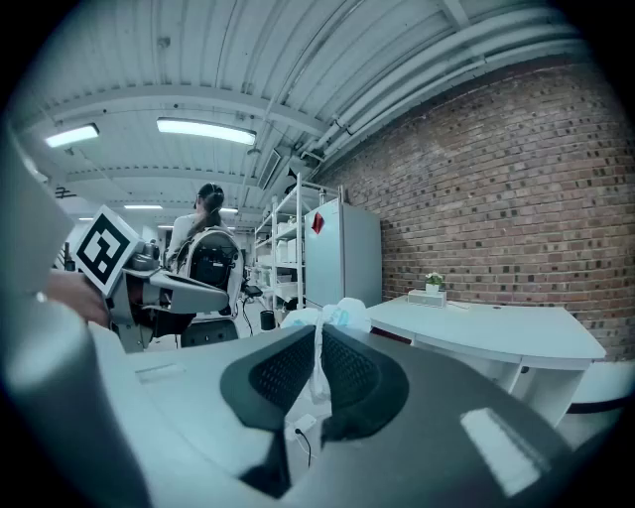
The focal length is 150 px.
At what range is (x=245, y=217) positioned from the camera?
431.8 cm

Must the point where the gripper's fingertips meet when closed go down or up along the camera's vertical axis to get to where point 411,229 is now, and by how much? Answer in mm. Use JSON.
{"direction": "up", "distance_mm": 244}

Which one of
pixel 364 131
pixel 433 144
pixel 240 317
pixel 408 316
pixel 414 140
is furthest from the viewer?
pixel 240 317

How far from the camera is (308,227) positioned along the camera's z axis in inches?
53.74

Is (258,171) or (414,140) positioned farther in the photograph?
(258,171)

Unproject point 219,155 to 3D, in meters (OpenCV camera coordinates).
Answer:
(-1.744, -1.682, 2.030)

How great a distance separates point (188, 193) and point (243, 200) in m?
1.560

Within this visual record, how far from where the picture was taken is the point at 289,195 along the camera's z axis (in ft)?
5.464

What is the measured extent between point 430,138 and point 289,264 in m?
1.839

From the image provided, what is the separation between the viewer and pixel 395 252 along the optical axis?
1.261 meters

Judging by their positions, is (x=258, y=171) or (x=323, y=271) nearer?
(x=323, y=271)

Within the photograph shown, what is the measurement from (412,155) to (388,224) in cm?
67.3

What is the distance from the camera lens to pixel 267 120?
1.506m

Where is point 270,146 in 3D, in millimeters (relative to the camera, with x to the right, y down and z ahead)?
(-794, -1678, 2010)

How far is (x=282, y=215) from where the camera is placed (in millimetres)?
2386

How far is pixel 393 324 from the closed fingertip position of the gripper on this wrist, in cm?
70.9

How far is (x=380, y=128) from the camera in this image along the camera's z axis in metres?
1.305

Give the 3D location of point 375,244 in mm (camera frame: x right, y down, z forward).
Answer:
(481, -70, 1268)

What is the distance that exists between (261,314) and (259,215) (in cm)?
331.0

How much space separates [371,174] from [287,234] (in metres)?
1.212

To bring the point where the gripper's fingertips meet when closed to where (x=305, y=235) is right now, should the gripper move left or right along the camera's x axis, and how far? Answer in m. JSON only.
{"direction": "left", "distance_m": 0.142}

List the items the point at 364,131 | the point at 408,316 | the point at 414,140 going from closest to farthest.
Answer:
the point at 408,316 → the point at 414,140 → the point at 364,131

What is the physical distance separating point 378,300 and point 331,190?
129.0 centimetres

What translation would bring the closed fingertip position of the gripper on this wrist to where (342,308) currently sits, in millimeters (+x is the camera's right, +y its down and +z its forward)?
(25, -8, 11)

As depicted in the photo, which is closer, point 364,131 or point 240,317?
point 364,131

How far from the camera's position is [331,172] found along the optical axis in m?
2.068

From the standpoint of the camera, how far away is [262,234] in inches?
141.68
